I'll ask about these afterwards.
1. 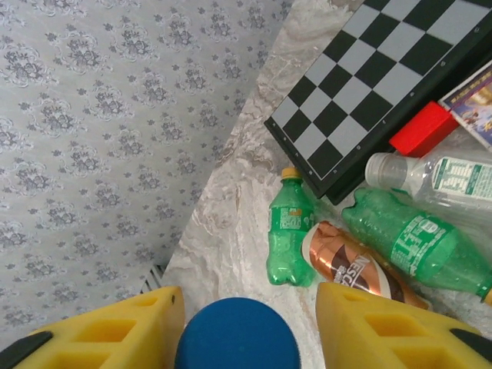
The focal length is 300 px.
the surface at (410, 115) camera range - 13.0 inches
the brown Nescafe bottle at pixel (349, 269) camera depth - 12.2 inches
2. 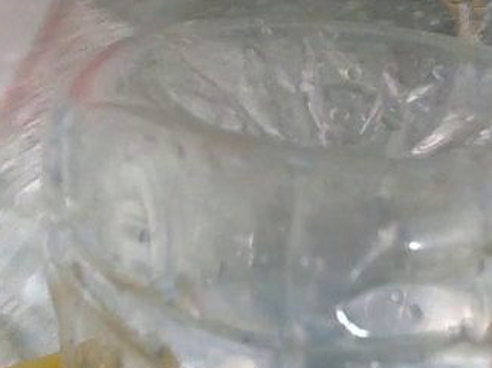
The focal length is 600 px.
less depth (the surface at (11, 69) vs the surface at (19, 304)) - the surface at (11, 69)
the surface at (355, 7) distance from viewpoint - 4.9 inches
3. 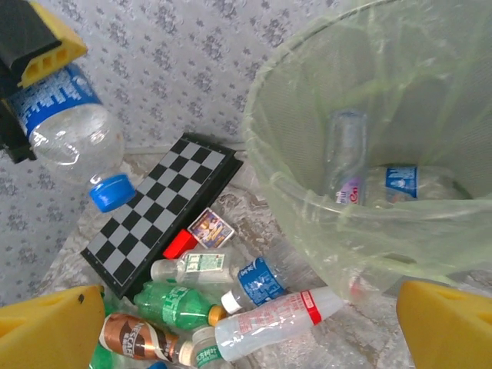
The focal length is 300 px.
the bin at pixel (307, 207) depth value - 8.2 inches
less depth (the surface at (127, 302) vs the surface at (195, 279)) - the surface at (195, 279)
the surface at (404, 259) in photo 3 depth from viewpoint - 8.1 inches
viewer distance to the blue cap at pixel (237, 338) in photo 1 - 2.8 inches
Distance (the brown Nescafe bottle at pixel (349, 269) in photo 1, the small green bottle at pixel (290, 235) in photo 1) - 3.6 inches
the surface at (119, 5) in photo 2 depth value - 5.3 inches
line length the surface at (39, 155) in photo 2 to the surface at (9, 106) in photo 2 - 0.5 inches
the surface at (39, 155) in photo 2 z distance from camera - 5.9 inches
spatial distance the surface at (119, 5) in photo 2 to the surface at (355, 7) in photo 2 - 2.1 inches
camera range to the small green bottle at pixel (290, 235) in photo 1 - 15.0 inches
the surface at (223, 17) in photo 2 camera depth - 5.2 inches
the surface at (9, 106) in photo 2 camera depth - 5.9 inches
